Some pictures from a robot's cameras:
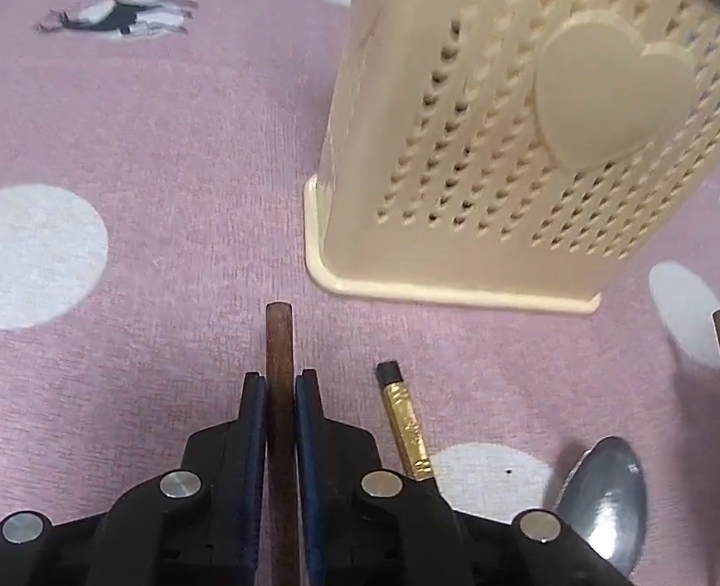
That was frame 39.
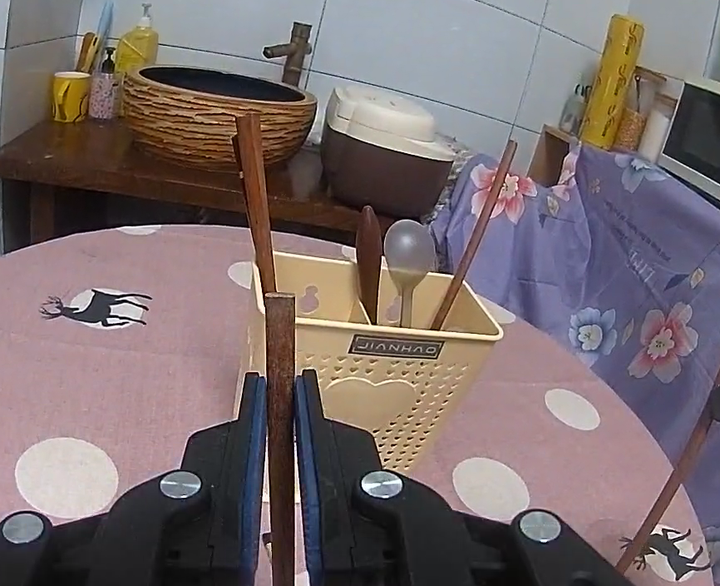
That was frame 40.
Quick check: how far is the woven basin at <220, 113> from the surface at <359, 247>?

Around 0.583 m

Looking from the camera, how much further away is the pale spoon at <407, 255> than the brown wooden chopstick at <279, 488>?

Around 0.202 m

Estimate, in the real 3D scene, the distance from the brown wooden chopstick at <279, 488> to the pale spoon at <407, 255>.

Around 0.221 m

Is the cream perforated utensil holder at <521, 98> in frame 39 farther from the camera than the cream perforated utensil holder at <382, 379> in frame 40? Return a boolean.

False

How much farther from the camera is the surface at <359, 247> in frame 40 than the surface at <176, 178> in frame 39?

0.109 m

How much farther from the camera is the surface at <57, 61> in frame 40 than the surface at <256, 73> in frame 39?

0.644 m

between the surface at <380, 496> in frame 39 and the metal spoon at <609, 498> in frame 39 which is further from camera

The metal spoon at <609, 498> in frame 39

